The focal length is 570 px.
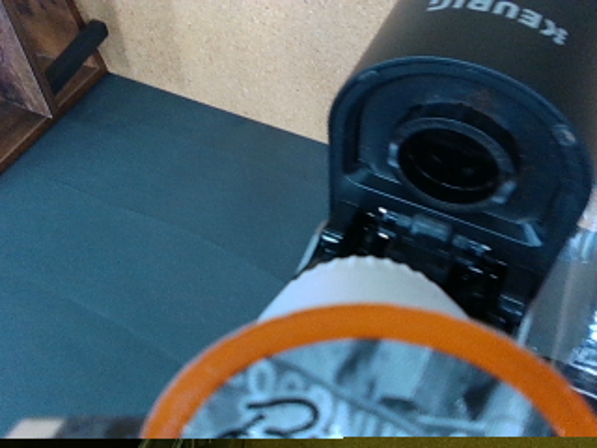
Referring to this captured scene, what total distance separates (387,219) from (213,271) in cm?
34.1

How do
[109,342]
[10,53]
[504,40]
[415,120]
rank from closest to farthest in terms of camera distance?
[504,40] < [415,120] < [109,342] < [10,53]

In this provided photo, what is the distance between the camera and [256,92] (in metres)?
0.711

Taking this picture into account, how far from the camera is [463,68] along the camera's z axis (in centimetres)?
21.5

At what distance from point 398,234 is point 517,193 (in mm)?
66

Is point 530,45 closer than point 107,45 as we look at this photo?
Yes

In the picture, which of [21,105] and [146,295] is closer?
[146,295]

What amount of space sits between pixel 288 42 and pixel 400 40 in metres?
0.409

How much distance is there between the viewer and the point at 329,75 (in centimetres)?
63.2

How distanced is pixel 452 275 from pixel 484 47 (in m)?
0.123

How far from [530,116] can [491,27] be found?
3.8cm

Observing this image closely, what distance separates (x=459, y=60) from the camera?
21.6 cm

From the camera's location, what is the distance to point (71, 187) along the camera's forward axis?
0.694 metres

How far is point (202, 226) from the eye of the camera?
649 millimetres

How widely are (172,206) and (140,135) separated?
135mm

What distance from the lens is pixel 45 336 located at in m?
0.573

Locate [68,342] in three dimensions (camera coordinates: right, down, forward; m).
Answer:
(-0.238, 0.118, 0.569)

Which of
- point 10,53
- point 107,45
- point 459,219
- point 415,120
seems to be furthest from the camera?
point 107,45

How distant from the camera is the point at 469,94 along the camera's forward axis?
0.234m

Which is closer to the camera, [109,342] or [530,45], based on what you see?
[530,45]

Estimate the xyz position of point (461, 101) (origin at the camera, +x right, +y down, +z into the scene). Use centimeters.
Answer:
(6.4, -5.1, 23.9)

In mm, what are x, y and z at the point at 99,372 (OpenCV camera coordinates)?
(-199, 143, 550)

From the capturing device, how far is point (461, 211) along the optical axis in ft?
0.916
